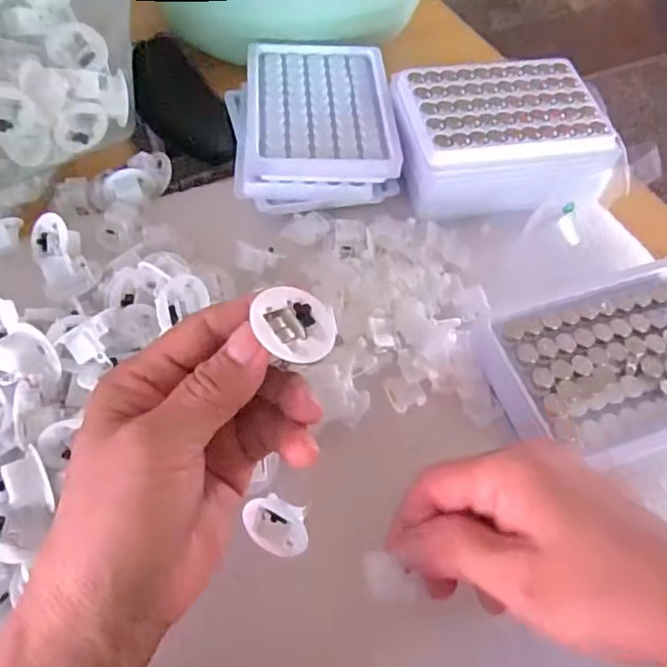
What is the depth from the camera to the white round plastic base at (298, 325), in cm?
22.0
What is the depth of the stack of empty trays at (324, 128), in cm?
40.7
